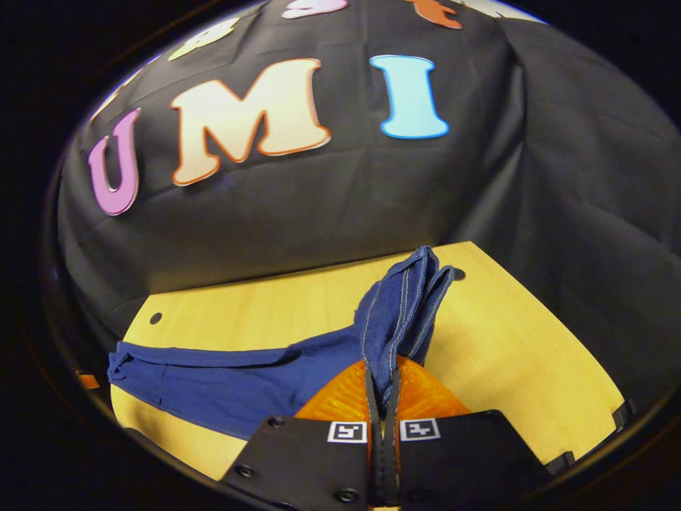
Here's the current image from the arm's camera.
How far do you reckon pixel column 372, row 239 is from pixel column 374, row 106? Report lengths in cm. Just the number. 34.1
What's the depth to pixel column 537, row 275? Report lengths in cm. Just the number. 50.7
Is pixel column 300, row 146 farther from the camera than pixel column 372, row 239? Yes or no? no
